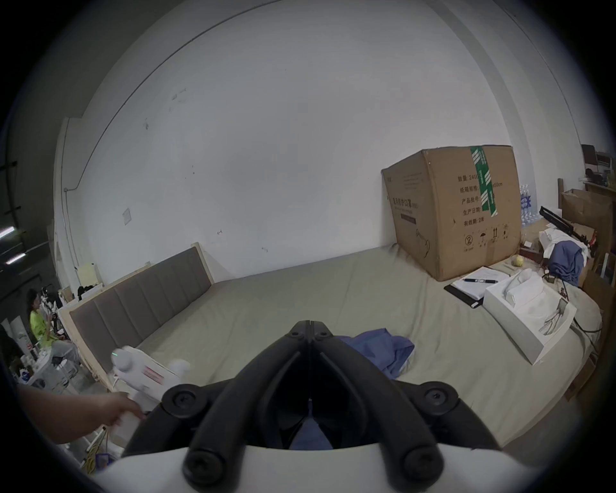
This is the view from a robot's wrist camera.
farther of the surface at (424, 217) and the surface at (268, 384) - The surface at (424, 217).
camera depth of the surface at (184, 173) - 1236 mm.
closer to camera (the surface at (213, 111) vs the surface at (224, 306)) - The surface at (224, 306).
